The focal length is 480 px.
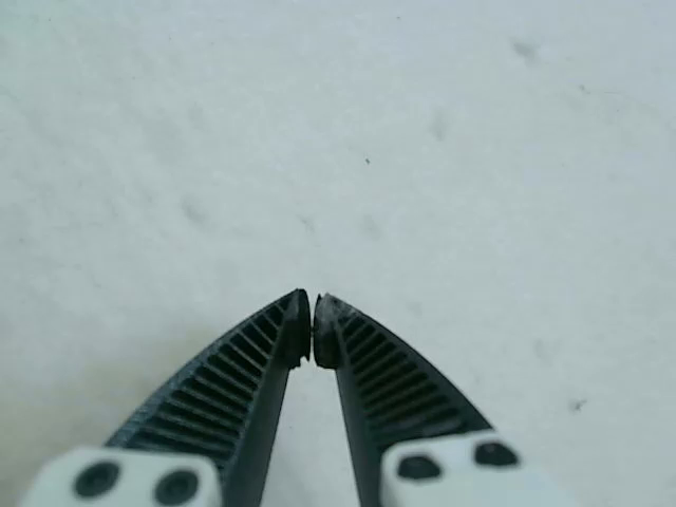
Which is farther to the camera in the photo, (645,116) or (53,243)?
(645,116)

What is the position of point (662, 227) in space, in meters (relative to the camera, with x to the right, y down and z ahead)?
(0.152, -0.008, 0.221)

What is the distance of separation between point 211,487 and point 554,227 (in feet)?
0.60

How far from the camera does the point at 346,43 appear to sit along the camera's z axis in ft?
0.70

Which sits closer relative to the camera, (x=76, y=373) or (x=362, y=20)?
(x=76, y=373)

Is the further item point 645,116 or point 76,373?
point 645,116

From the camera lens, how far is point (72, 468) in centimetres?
7.4

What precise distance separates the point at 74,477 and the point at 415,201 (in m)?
0.15

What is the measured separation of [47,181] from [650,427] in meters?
0.25

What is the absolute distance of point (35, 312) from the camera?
0.520ft

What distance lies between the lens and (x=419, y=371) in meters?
0.10

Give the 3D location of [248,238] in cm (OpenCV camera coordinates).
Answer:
(-3.1, -0.3, 17.8)

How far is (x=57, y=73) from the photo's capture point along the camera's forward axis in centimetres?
18.7

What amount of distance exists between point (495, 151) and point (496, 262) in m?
0.05

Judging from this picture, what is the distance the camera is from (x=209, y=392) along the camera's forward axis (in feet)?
0.32

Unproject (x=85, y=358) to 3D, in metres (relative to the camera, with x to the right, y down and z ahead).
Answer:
(-0.080, 0.036, 0.156)

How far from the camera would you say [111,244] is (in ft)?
0.56

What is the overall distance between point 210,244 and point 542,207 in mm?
141

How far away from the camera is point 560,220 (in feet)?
0.69

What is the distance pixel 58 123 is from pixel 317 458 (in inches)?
6.10

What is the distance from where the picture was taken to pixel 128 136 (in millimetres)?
183
